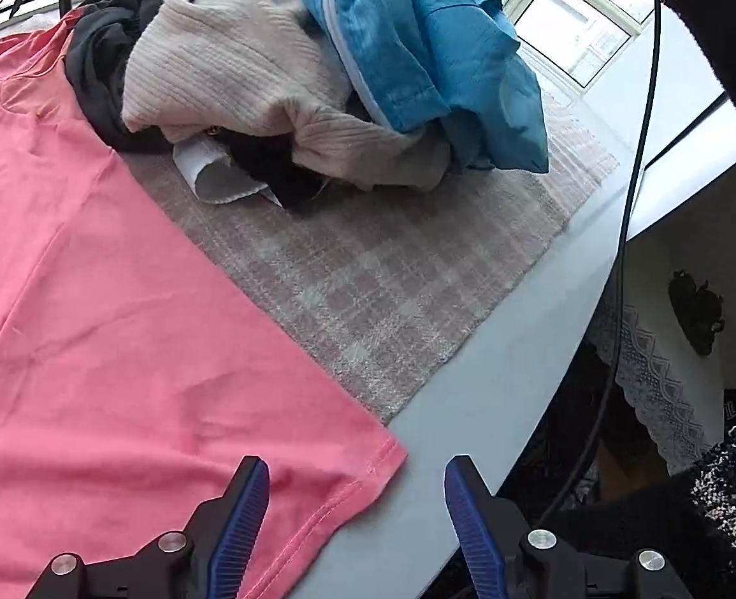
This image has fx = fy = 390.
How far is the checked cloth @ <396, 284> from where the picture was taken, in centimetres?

~23.7cm

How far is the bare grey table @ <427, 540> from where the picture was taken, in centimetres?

~15.9cm

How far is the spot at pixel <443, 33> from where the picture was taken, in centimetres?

~23.1cm

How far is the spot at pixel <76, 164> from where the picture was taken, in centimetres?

~19.7cm

